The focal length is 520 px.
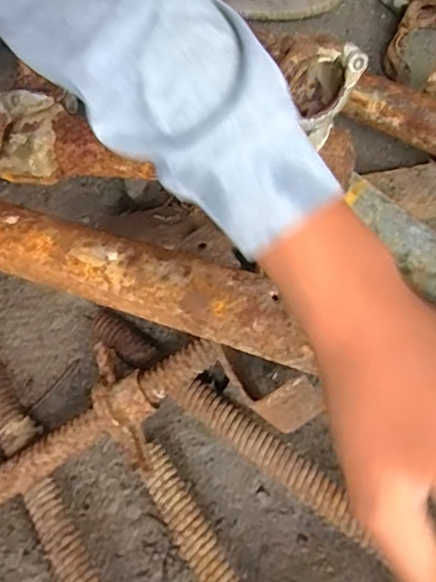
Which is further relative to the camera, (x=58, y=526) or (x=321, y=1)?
(x=321, y=1)

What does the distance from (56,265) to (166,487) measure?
0.691 ft

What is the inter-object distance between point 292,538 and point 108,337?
0.233m

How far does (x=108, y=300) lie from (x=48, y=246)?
0.182 feet

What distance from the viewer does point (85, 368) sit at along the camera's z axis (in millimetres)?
540

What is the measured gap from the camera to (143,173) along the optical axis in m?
0.397

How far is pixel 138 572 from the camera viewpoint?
19.49 inches

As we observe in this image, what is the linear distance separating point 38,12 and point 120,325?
330mm

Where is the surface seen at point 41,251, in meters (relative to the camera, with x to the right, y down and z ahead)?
(-0.119, -0.031, 0.370)

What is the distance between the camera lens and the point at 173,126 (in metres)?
0.221

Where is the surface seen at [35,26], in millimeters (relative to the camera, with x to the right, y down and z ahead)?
(-88, -128, 239)

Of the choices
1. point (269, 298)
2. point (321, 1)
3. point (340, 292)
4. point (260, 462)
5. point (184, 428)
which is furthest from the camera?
point (321, 1)

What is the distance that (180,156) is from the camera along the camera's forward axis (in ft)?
0.718

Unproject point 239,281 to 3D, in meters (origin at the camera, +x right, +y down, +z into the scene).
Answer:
(0.015, -0.009, 0.345)

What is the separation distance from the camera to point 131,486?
50.7cm

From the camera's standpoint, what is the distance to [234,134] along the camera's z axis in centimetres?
20.8

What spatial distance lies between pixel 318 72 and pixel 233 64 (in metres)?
0.148

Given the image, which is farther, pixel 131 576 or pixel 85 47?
pixel 131 576

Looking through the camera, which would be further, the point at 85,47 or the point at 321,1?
the point at 321,1

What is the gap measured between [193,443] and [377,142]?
1.199ft

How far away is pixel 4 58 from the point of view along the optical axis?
63.8 cm

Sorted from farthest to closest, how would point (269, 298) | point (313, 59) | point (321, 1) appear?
point (321, 1) → point (269, 298) → point (313, 59)

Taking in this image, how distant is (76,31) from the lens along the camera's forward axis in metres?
0.228
